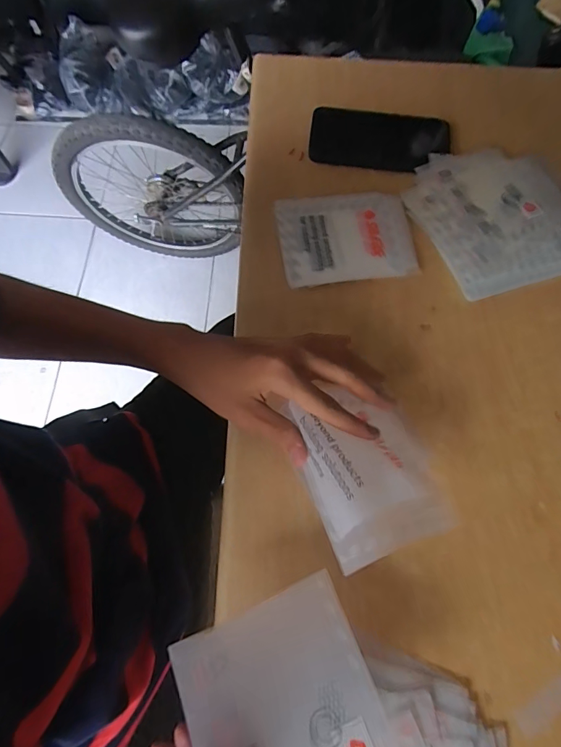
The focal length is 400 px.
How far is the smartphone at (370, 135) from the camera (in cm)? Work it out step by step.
Edges: (309, 134), (451, 148)
Physical size parallel to the image plane ≈ 15.7 cm
Apparent size = √((451 - 309)² + (148 - 134)²) = 143 px
Depth = focal length × physical size / apparent size = 400 × 15.7 / 143 = 43.9 cm
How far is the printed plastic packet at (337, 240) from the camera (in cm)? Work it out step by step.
Edges: (279, 247), (410, 232)
Physical size parallel to the image plane ≈ 13.1 cm
Apparent size = √((410 - 279)² + (247 - 232)²) = 132 px
Depth = focal length × physical size / apparent size = 400 × 13.1 / 132 = 39.7 cm
